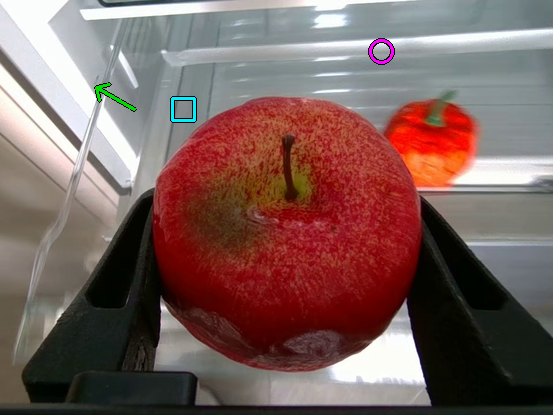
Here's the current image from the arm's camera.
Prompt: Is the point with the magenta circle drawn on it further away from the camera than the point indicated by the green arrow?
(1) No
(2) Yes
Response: 2

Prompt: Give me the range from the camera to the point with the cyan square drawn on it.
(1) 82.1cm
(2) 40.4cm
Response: 2

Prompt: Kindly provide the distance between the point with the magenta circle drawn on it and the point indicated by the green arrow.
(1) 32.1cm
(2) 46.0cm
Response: 1

